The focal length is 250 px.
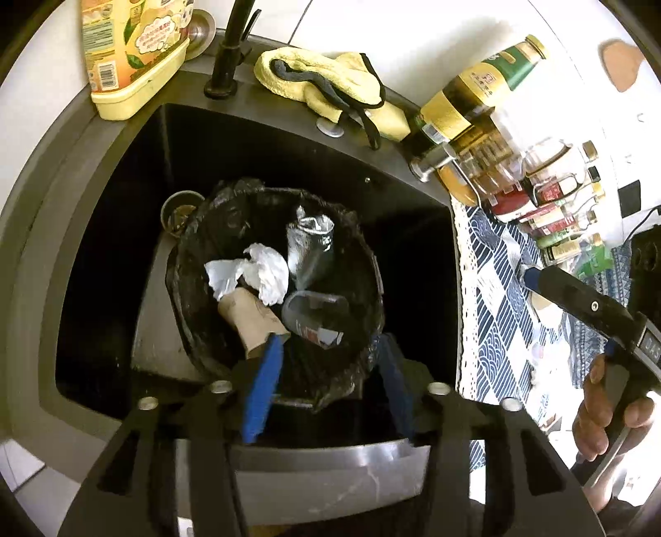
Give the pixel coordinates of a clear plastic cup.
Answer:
(310, 310)

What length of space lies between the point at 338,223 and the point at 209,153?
0.189 m

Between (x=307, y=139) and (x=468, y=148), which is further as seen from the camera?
(x=468, y=148)

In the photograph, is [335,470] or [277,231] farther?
[277,231]

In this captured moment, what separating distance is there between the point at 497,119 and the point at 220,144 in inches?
13.98

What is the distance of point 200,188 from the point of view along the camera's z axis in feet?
1.058

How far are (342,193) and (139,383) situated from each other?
1.272 ft

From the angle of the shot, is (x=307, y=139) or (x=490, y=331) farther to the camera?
(x=490, y=331)

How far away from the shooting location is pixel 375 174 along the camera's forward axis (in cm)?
29.6

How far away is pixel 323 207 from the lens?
30.9 centimetres

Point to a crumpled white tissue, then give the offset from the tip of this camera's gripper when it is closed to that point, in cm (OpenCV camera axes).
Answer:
(265, 273), offset (-8.2, -3.8, 17.7)

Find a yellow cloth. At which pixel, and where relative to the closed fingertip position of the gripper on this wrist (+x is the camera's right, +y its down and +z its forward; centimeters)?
(326, 83), offset (-0.5, -26.2, 10.8)

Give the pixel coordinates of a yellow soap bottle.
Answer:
(132, 54)

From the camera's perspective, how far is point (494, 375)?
30.2 cm

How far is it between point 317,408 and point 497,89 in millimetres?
413

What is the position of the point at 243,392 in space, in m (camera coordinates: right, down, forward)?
(-0.030, 0.039, 0.075)

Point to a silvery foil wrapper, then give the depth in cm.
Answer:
[310, 244], 30.4 cm

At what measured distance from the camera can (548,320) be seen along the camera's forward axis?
40.5 cm

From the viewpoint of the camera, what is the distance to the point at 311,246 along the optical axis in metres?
0.307

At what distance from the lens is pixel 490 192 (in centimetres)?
31.8

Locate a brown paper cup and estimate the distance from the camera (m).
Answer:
[248,318], 0.293 m

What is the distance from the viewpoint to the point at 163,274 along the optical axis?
31.1cm

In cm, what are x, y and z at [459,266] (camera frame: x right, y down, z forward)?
(16.9, -1.3, 30.8)
